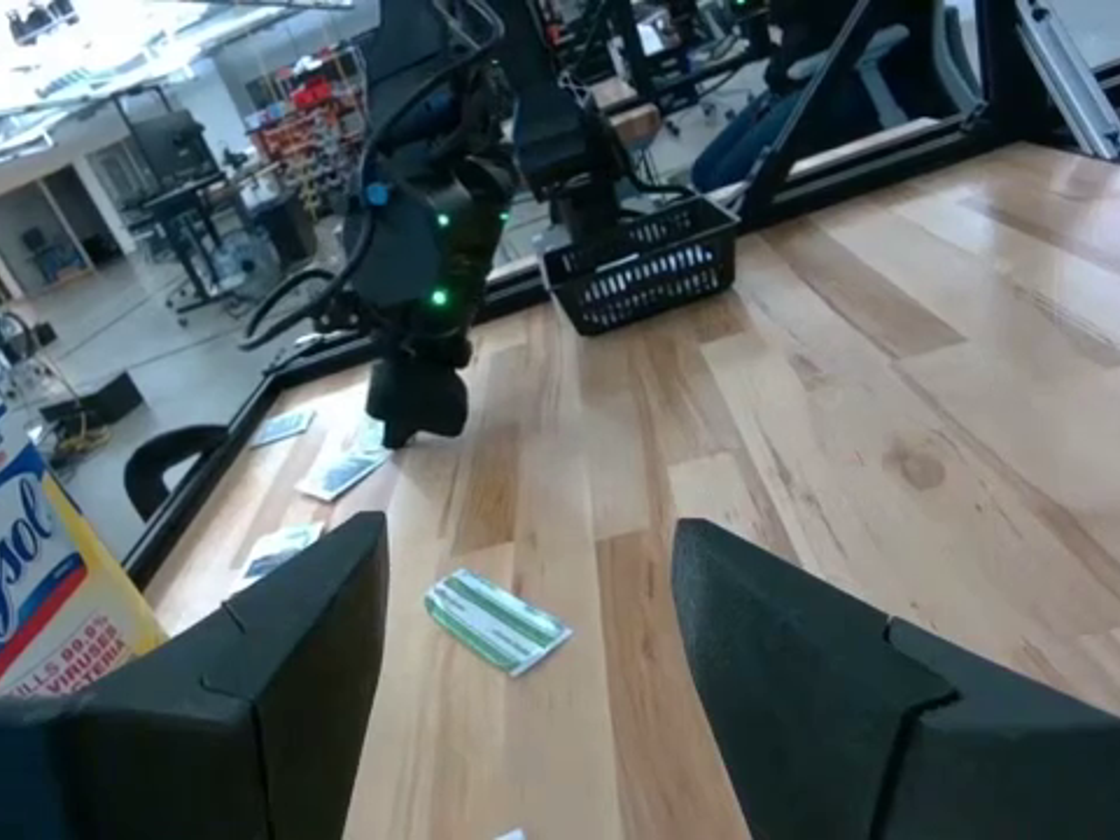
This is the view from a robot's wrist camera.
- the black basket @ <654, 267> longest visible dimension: 6.1 inches.
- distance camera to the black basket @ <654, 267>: 25.0 inches.
